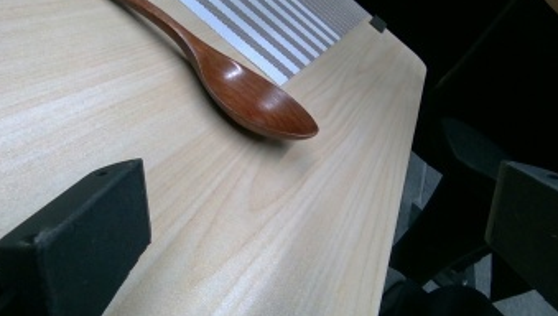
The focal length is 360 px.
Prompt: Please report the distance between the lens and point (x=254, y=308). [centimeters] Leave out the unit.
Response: 12.0

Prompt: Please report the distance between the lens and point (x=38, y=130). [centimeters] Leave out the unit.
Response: 11.8

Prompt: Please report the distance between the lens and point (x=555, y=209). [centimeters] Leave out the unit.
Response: 7.2

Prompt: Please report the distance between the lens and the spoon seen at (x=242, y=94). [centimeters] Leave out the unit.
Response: 17.2

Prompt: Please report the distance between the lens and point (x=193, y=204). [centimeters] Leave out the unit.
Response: 13.2

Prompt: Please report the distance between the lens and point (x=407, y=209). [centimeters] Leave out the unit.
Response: 143.8

